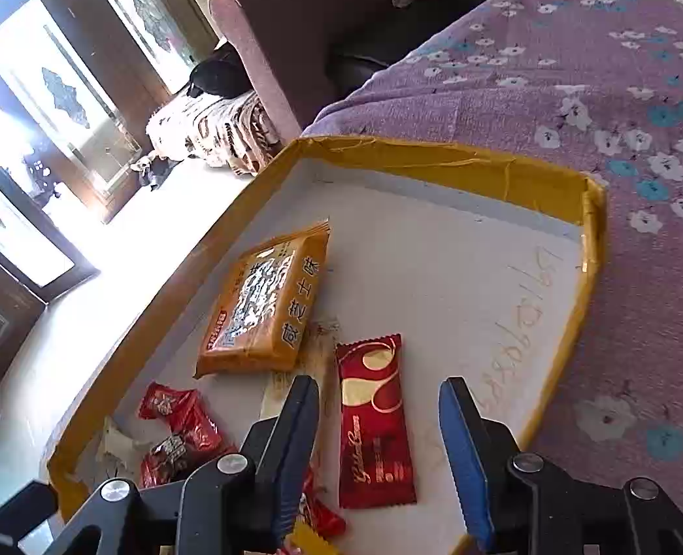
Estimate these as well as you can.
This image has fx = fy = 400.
How far does the spot at pixel column 361, row 157 lie from the point of view of this shot? [cm]
Approximately 27.0 cm

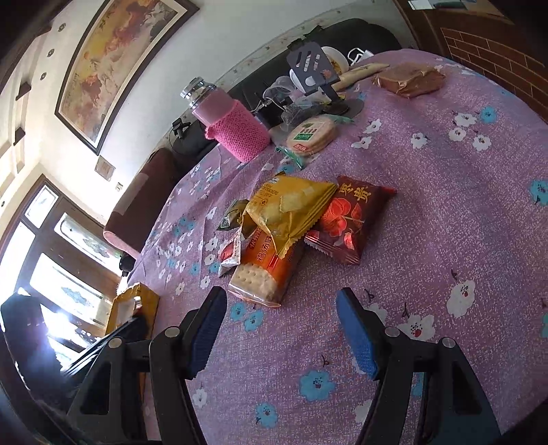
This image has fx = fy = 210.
How far does the spot at pixel column 152, row 193 lie from the point of view of this shot? [cm]
Approximately 143.0 cm

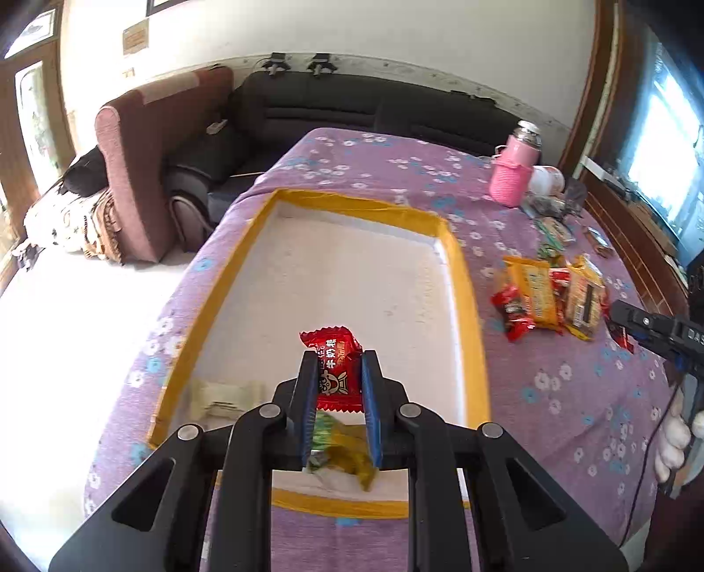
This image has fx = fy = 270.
How far does the spot at pixel column 424, row 101 lie from the point of view of this shot? [cm]
Approximately 118.6 cm

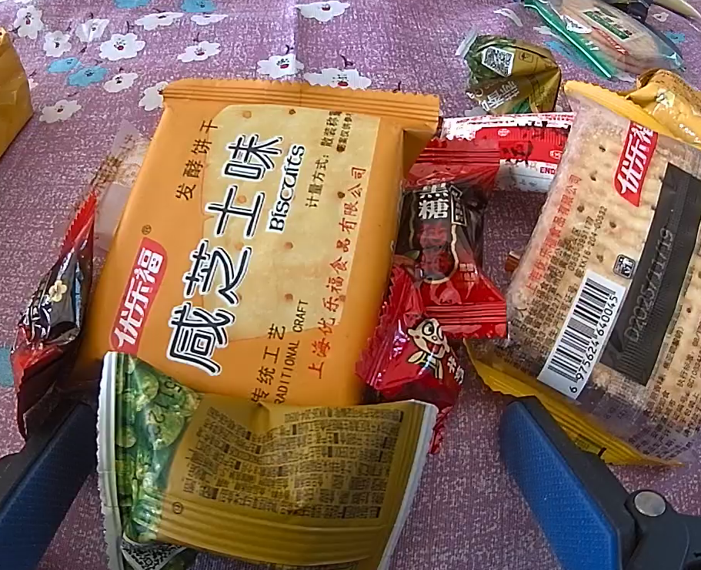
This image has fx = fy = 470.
How far does the spot at pixel column 232, row 82 lie from the point of view of this shot? [cm]
Approximately 12.7 cm

